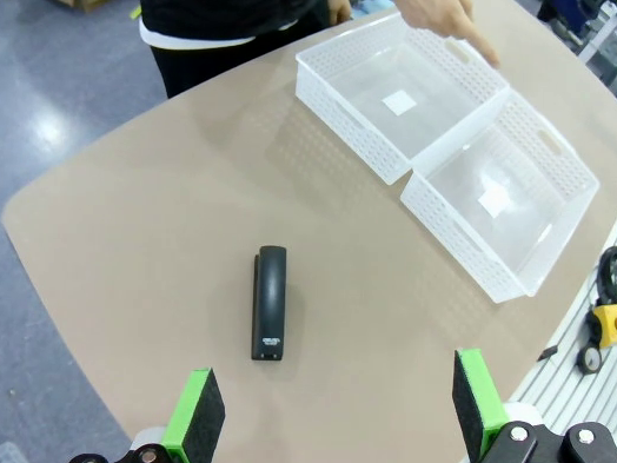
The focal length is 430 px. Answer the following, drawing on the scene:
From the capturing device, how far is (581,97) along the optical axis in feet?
2.611

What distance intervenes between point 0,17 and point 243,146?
92.44 inches

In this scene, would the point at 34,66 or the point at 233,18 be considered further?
the point at 34,66

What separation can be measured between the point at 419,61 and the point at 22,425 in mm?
1474

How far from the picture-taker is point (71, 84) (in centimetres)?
163.4

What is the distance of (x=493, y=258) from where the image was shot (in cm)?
47.0

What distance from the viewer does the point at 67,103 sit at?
1590 millimetres

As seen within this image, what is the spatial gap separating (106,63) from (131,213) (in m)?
1.618

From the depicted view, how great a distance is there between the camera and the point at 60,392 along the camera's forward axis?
112.5 centimetres

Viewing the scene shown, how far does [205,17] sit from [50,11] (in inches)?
75.73

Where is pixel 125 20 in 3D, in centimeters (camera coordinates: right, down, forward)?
(-91.7, -108.3, 185.2)

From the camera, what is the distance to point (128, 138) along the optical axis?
1.708 ft

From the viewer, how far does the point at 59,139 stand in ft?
4.940

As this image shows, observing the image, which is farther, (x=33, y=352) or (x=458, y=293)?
(x=33, y=352)

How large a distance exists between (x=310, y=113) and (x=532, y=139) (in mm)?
370

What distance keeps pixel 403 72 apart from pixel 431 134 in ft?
0.435

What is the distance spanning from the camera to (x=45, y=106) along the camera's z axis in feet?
5.116

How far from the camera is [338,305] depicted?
0.484m

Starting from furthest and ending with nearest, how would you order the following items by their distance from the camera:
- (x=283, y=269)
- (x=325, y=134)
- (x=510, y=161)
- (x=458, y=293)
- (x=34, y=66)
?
(x=34, y=66) > (x=510, y=161) > (x=325, y=134) > (x=458, y=293) > (x=283, y=269)

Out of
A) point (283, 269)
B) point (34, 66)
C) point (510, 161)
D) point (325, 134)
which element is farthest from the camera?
point (34, 66)

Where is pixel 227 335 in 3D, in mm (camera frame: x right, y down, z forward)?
(-86, 111, 444)

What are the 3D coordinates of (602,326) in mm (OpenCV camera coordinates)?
(570, 177, 675)

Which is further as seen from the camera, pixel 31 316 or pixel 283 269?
pixel 31 316
